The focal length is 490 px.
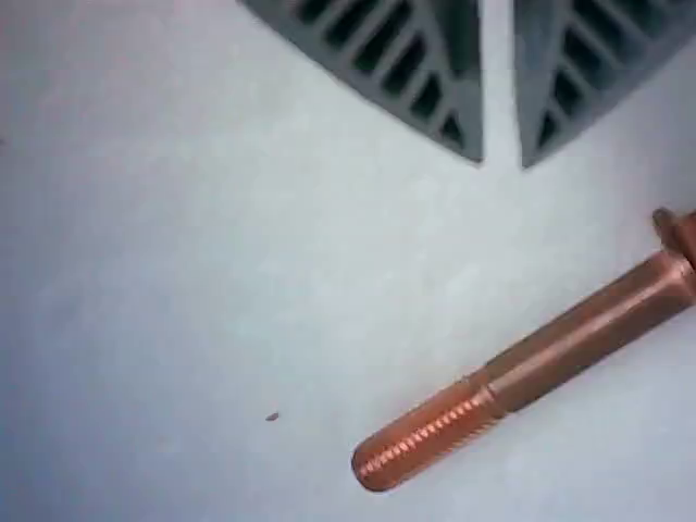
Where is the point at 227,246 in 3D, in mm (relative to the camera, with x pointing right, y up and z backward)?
(-38, 3, -172)

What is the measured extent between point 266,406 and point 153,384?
0.036 m

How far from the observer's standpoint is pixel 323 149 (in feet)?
0.613

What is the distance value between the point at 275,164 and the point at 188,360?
76mm

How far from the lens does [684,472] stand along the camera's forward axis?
16.0 centimetres

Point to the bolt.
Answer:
(522, 370)

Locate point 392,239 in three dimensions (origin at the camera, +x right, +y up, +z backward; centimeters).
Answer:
(2.0, 0.5, -17.8)

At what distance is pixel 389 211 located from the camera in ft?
0.596

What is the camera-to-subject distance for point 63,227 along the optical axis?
0.553ft

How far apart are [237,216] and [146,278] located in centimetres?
3.7

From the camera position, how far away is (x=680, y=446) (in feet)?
0.535

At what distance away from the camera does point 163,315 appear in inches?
6.41

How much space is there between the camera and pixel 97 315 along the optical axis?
6.34 inches

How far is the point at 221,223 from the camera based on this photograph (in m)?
0.174
